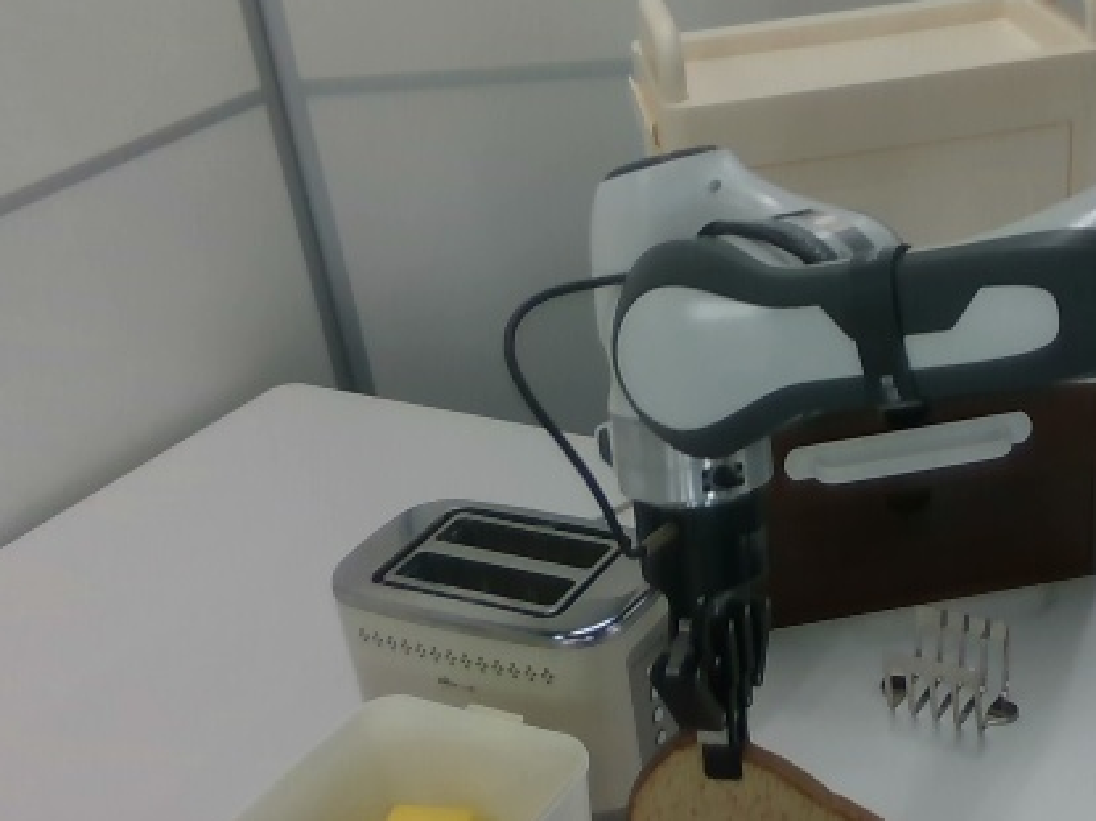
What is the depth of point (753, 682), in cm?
96.9
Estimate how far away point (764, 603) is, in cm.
97.7
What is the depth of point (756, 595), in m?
0.98
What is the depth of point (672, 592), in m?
0.90
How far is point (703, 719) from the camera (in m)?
0.92
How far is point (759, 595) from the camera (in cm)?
98.0
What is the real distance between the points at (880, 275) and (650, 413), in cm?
13.0
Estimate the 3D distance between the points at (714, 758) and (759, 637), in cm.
8.0
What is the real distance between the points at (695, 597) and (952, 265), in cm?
29.2
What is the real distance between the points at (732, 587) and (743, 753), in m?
0.12
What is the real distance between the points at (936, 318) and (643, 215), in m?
0.21
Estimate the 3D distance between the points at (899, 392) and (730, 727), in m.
0.31
